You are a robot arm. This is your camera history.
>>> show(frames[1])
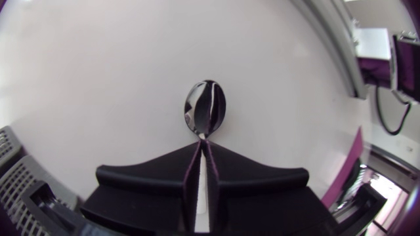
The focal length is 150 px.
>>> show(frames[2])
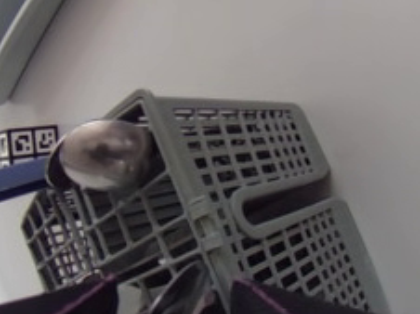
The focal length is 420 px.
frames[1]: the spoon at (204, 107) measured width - 28 millimetres
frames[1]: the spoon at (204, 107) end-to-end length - 40 millimetres
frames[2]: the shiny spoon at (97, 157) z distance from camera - 151 millimetres
